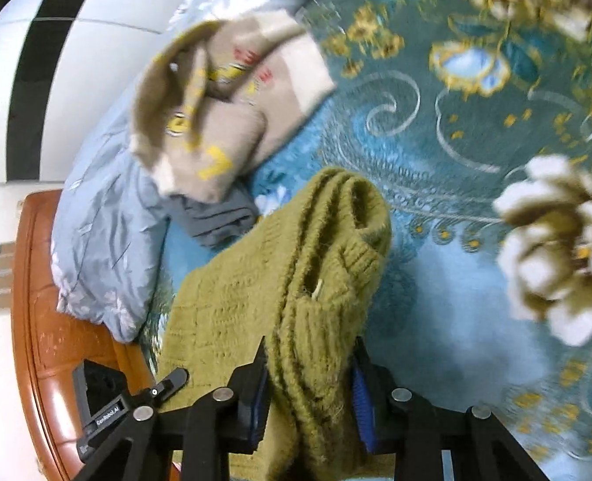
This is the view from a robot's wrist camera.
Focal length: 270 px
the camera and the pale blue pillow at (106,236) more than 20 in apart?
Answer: yes
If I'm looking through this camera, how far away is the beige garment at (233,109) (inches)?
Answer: Somewhere near 15.4 in.
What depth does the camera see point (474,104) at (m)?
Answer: 0.182 m, roughly.
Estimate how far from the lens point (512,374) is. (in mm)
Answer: Looks like 152 mm.
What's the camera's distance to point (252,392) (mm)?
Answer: Maybe 77 mm.
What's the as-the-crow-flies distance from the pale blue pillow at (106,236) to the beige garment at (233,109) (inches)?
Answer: Roughly 25.2 in.
